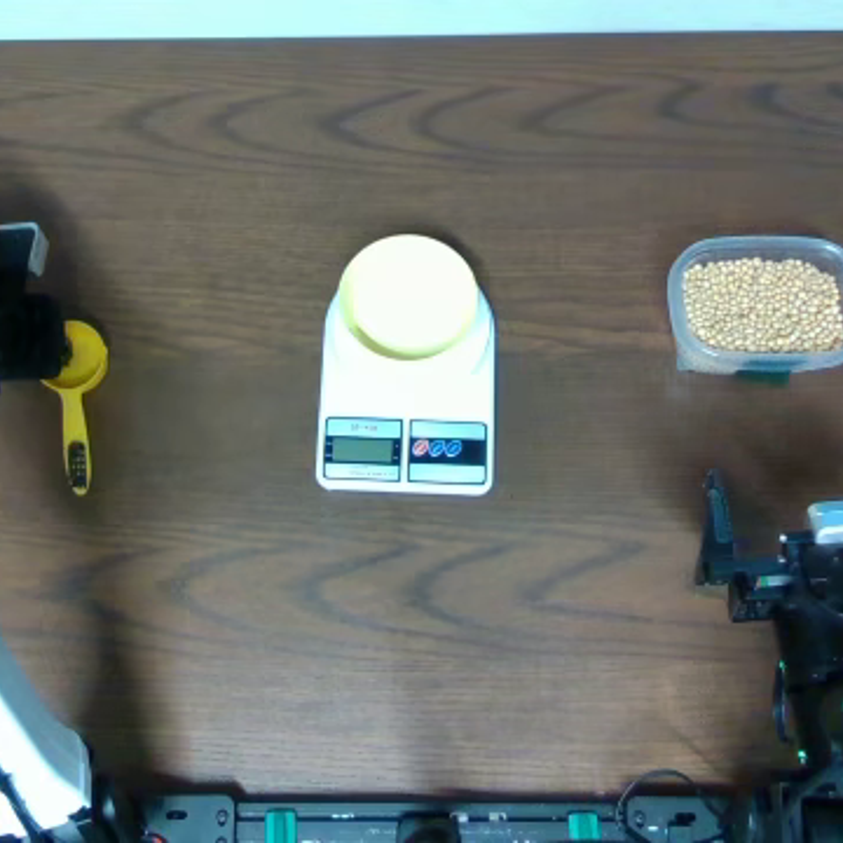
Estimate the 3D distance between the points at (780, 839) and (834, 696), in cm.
9.7
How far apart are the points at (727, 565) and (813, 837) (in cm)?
16.8
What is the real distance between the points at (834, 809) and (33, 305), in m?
0.677
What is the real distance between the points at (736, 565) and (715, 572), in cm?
1.6
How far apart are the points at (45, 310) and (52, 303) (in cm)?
0.8
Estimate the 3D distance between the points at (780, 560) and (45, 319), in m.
0.580
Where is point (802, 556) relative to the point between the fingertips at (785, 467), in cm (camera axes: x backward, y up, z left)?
6.0, -5.5, 1.4
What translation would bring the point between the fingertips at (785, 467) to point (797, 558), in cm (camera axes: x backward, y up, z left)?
6.0, -5.6, 1.7
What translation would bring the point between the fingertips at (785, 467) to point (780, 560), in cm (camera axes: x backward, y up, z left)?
5.8, -5.8, 2.7
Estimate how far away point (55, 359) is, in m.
0.873
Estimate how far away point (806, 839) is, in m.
0.632
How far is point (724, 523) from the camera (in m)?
0.718
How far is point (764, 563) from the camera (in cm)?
69.3
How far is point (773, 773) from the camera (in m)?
0.708
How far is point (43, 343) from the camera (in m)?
0.869
